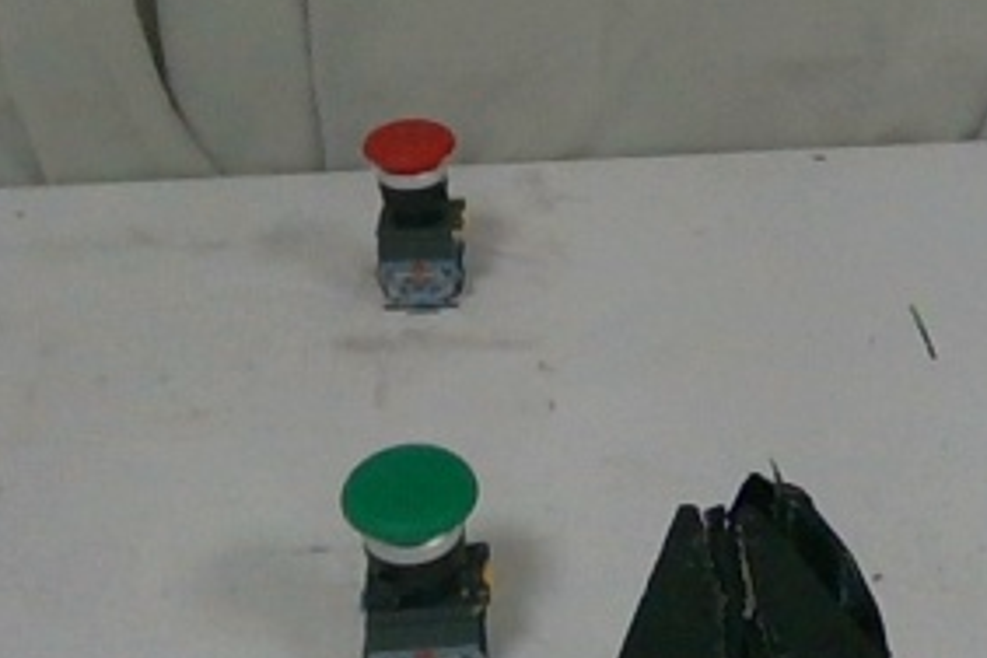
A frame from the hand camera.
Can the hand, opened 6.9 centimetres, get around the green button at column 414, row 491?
yep
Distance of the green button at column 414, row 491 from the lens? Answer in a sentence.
In camera coordinates, the green button at column 414, row 491 has a depth of 40.6 centimetres.
